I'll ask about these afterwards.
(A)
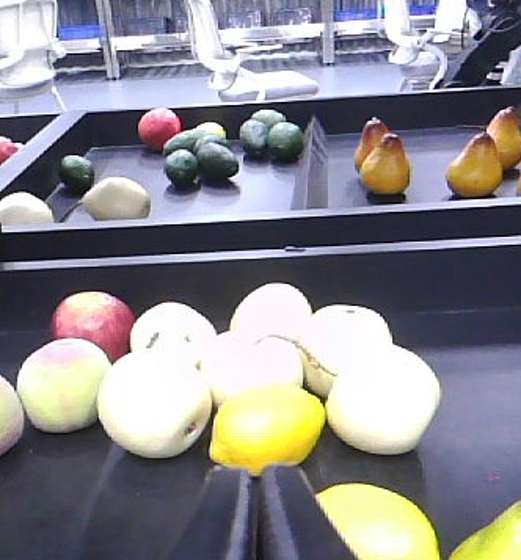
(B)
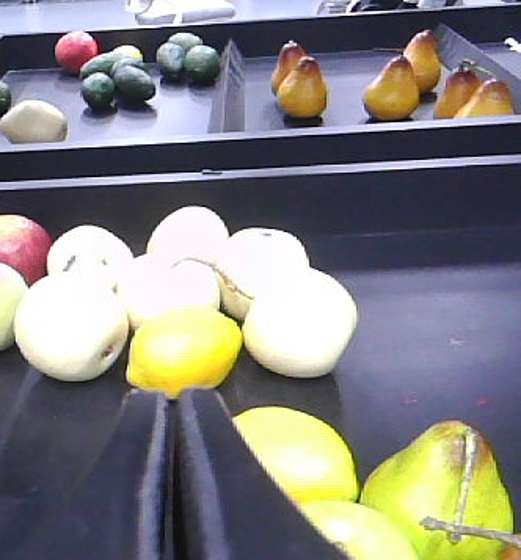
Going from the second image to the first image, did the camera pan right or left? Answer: left
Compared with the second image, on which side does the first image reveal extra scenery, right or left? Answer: left
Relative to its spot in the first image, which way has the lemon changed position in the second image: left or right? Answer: left
